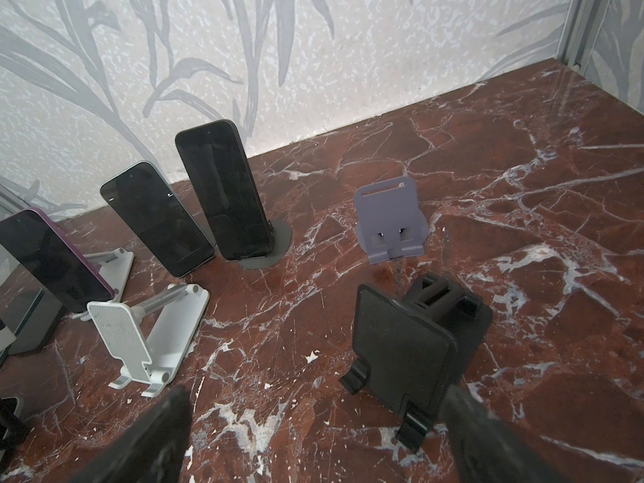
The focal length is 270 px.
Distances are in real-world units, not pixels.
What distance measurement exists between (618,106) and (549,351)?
1.056ft

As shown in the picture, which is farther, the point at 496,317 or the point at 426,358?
the point at 496,317

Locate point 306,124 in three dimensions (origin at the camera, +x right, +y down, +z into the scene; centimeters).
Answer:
(-3.2, -22.0, 55.0)

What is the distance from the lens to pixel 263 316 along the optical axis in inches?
12.39

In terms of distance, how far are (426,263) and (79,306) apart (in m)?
0.483

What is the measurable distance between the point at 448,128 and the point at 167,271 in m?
0.477

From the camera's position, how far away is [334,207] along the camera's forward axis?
38.9 centimetres

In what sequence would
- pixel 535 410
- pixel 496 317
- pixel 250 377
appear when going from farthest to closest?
pixel 250 377 > pixel 496 317 > pixel 535 410

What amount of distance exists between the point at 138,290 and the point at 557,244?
0.530 meters

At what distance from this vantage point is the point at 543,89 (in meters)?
0.404

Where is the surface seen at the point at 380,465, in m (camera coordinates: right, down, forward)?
(0.044, 0.157, 0.204)

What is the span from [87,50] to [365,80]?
0.480 m

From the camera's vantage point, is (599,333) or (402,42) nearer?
(599,333)

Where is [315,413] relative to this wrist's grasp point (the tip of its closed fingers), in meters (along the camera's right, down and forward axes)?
(-0.002, 0.090, 0.144)

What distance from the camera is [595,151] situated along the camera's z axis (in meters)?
0.315

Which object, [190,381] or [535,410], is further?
[190,381]

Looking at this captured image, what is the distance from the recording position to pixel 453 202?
330 millimetres

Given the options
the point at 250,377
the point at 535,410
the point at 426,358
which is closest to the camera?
the point at 426,358

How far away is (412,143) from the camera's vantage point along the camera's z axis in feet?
1.382

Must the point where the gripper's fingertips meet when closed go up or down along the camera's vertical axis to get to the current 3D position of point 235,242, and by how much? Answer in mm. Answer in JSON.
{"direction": "up", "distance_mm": 50}

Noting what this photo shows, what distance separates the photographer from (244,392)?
267 millimetres

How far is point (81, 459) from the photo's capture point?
0.901 feet

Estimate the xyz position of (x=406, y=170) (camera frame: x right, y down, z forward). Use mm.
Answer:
(118, -94, 389)

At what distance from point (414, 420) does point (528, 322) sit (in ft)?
0.417

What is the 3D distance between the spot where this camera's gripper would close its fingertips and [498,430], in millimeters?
55

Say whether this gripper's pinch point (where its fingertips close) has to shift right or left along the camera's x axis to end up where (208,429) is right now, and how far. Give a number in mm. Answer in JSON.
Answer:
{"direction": "left", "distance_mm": 105}

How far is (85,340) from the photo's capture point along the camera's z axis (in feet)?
1.248
